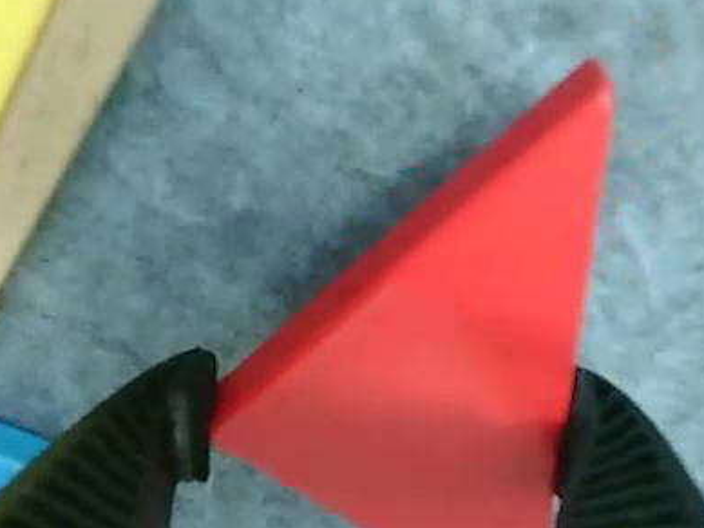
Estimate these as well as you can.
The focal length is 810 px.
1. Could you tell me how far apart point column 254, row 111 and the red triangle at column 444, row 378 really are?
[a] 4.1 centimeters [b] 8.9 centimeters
[a] 4.1 centimeters
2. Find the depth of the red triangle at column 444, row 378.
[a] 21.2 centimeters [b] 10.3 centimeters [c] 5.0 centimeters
[b] 10.3 centimeters
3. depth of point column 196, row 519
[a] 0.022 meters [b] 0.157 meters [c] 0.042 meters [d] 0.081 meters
[b] 0.157 meters
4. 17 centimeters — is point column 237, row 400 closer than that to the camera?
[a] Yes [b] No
[a] Yes
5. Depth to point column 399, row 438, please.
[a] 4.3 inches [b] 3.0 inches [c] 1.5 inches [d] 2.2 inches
[a] 4.3 inches
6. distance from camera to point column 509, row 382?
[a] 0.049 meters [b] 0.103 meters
[b] 0.103 meters
